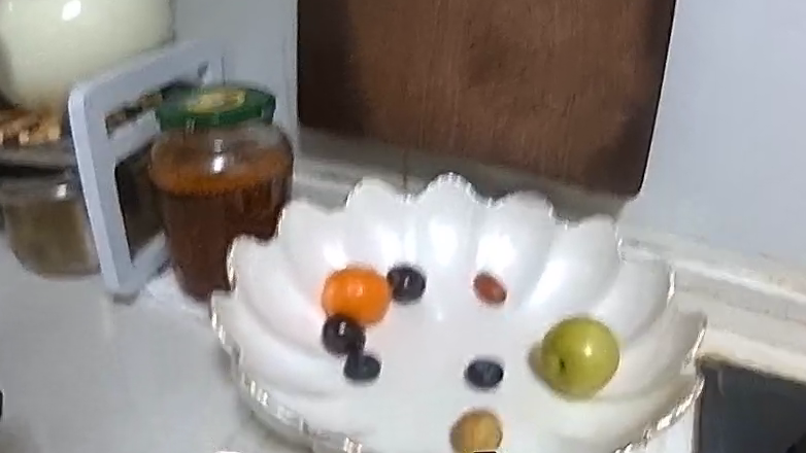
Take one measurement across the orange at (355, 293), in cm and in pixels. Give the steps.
True size ≈ 4.4 cm
Edge pixels: (325, 284), (390, 304)
Size in the image = √((390 − 325)² + (304 − 284)²) = 68 px
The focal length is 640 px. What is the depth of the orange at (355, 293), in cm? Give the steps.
Distance from the camera = focal length × true size / size in the image = 640 × 4.4 / 68 = 41.4 cm
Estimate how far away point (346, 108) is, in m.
0.470
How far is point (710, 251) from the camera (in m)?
0.428
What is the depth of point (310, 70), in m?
0.467
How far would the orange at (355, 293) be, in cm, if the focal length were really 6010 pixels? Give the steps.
Distance from the camera = focal length × true size / size in the image = 6010 × 4.4 / 68 = 388.9 cm
